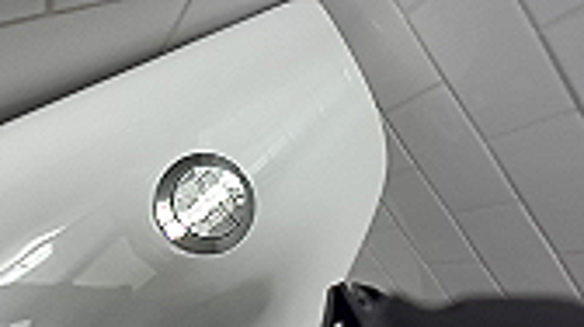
Q: Width across the flush button at x=203, y=203, please. Tell me briefly.
A: Approximately 5.5 cm.
